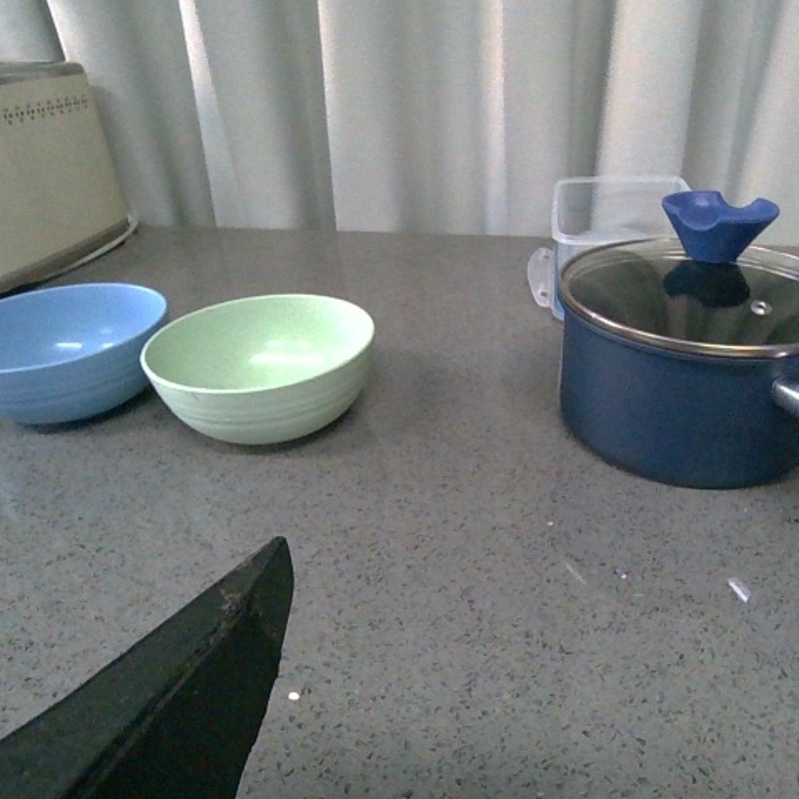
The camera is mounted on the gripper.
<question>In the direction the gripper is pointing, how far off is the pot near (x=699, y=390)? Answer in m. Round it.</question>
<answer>0.21</answer>
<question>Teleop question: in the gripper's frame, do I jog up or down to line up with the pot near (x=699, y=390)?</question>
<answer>down</answer>
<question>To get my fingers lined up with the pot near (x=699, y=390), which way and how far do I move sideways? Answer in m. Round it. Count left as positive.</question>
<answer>-0.09</answer>
